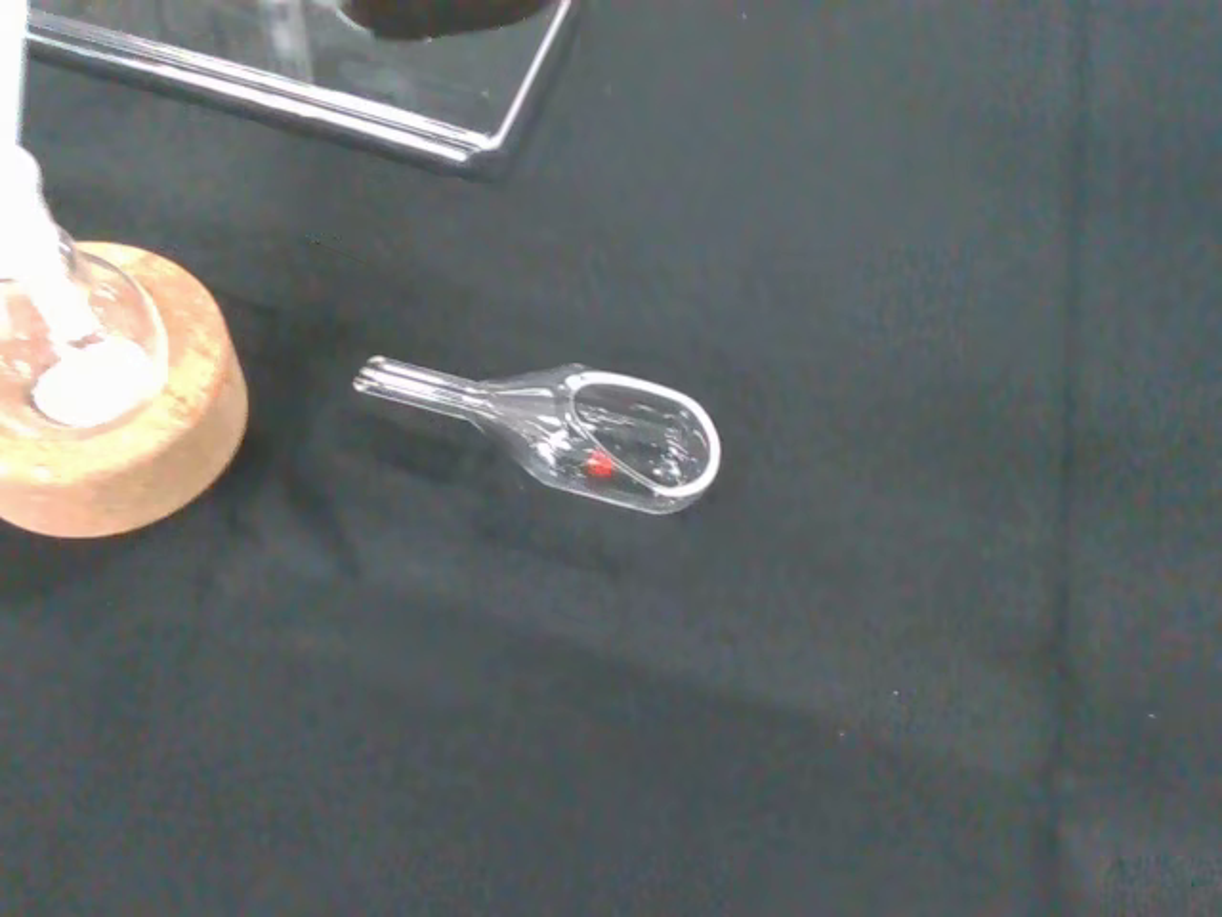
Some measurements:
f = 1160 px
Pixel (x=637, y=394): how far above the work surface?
2.2 cm

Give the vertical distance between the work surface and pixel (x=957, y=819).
0.0 cm

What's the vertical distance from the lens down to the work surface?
29.2 cm

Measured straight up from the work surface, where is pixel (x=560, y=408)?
2.4 cm

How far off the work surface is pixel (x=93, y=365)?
3.3 cm

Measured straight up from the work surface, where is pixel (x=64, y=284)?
5.7 cm

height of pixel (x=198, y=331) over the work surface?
3.0 cm

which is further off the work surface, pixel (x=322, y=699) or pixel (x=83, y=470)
Pixel (x=83, y=470)

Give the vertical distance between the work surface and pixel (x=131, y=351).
3.4 cm

